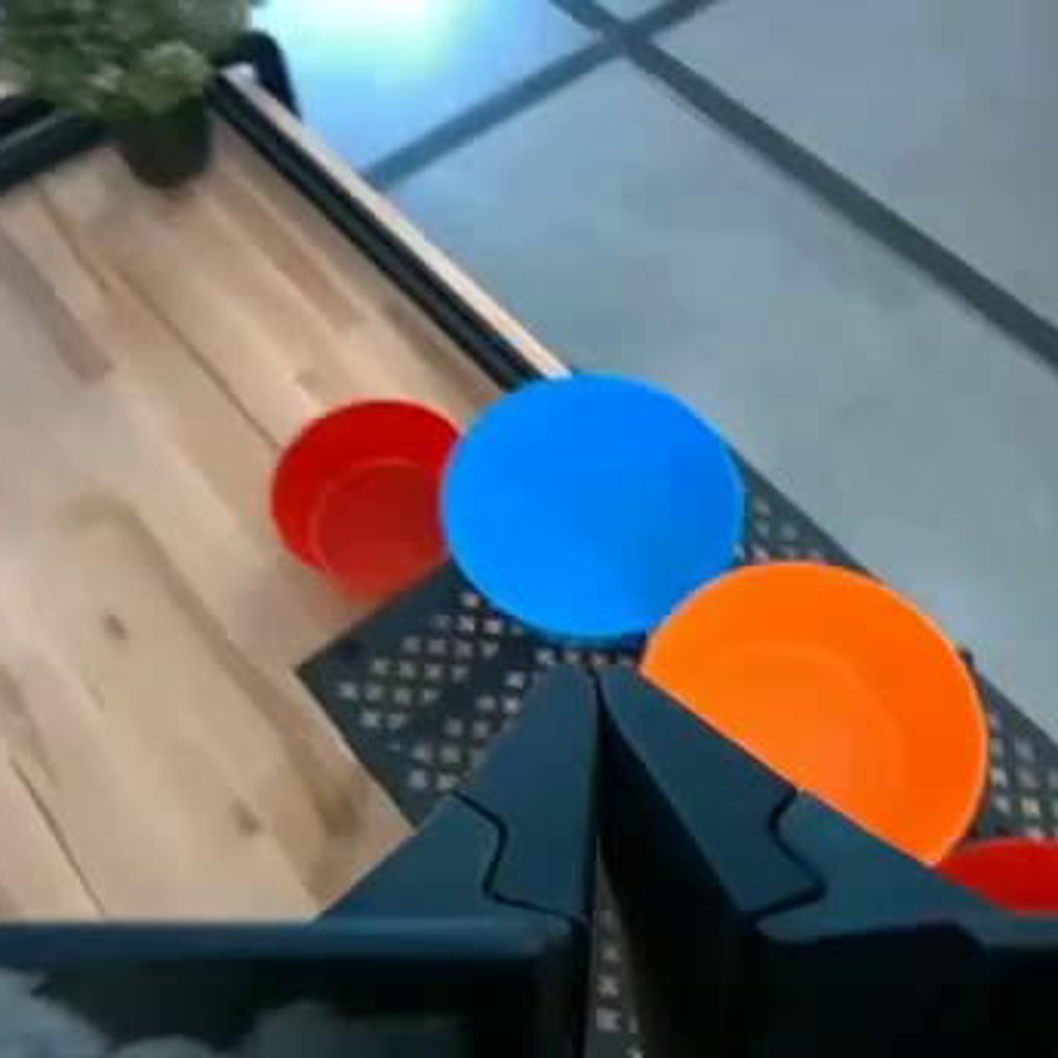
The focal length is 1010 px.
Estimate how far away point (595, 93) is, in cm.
205.1
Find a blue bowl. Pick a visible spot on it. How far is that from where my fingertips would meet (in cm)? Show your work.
Where the fingertips would meet: pixel (615, 722), depth ≈ 10.9 cm
Blue bowl: pixel (595, 478), depth ≈ 43.2 cm
Ahead = object depth - fingertip depth = 43.2 - 10.9 = 32.3 cm
Right of the fingertips ≈ 2.3 cm
Down from the fingertips ≈ -5.0 cm
Distance = √(ahead² + right² + down²) = √(32.3² + 2.3² + (-5.0)²) = 32.8 cm
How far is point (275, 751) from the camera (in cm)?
54.0
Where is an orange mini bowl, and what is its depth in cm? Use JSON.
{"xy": [813, 665], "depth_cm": 39.1}
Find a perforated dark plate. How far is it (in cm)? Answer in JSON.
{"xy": [416, 681], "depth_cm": 41.5}
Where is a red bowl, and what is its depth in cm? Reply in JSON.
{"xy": [355, 487], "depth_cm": 61.2}
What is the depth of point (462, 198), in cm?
191.4
